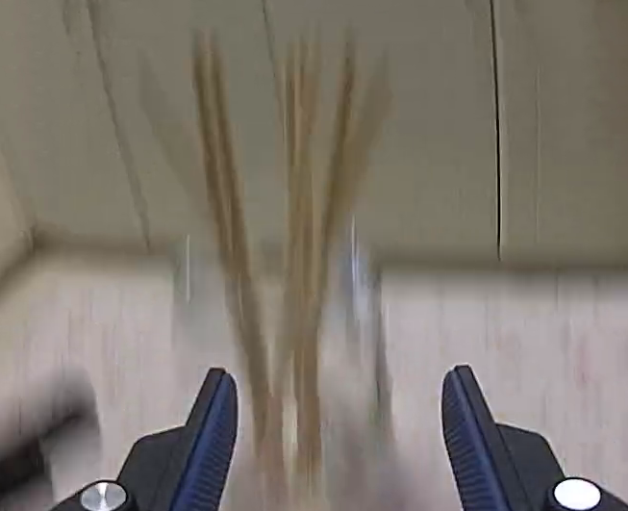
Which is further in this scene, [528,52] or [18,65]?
[18,65]

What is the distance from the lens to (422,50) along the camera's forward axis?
0.902 metres

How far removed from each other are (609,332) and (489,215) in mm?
732

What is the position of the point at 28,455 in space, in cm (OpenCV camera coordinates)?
(-8.2, 5.7, 14.9)

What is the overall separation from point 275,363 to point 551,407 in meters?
0.153

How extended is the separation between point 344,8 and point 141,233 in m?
0.693

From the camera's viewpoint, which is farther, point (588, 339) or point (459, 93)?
point (459, 93)

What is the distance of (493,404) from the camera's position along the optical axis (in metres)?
0.291

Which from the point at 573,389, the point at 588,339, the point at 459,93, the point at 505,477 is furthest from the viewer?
the point at 459,93

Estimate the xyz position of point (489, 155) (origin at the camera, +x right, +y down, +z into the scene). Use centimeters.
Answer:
(29.7, -16.9, 96.3)

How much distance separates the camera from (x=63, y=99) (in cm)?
116.9

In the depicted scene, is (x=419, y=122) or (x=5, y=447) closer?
(x=5, y=447)

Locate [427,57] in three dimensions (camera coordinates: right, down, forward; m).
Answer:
(0.181, -0.319, 0.906)

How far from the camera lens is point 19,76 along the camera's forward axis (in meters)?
1.173

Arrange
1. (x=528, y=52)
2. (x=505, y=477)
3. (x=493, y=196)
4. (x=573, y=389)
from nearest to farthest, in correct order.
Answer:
(x=505, y=477), (x=573, y=389), (x=528, y=52), (x=493, y=196)

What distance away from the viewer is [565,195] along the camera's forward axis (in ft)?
3.127

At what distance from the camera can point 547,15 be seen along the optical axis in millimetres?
802

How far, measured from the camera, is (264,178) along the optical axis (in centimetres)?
113.1

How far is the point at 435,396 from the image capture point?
1.001ft

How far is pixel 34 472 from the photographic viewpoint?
5.75 inches

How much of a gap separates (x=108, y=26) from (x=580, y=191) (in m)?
0.929

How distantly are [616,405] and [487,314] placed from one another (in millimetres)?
105

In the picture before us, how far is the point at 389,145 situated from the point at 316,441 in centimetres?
83.8
